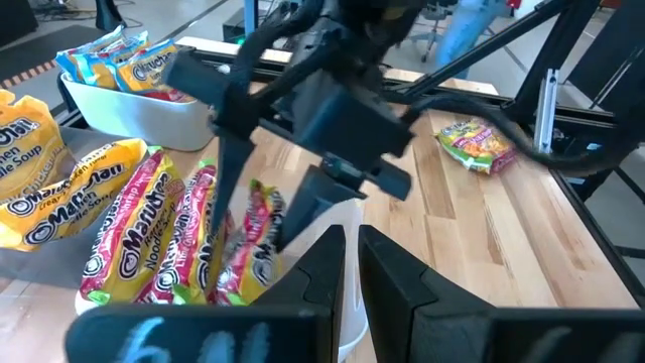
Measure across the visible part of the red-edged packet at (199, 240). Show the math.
Physical span ≈ 3.5 cm
Opposite edges: (172, 230), (221, 249)
Span in pixels = sqrt((221 - 172)^2 + (249 - 230)^2) = 53 px
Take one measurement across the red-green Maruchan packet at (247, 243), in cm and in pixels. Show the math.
Physical span ≈ 3.5 cm
Opposite edges: (228, 240), (275, 249)
Span in pixels = sqrt((275 - 228)^2 + (249 - 240)^2) = 48 px
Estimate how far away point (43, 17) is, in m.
3.069
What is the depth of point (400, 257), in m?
0.080
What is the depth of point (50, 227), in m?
0.238
